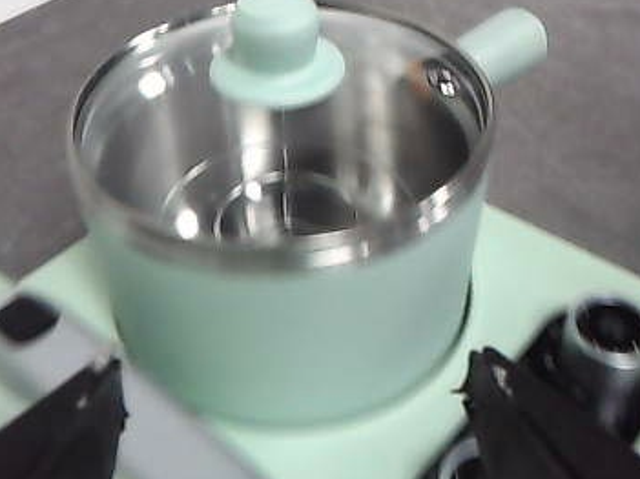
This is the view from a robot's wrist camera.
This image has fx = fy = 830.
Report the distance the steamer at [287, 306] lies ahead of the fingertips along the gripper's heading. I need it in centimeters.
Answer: 13.0 centimeters
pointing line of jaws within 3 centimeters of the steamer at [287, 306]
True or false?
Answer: False
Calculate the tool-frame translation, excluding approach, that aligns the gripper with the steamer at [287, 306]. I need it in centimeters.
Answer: 0.4 centimeters to the left and 6.1 centimeters down
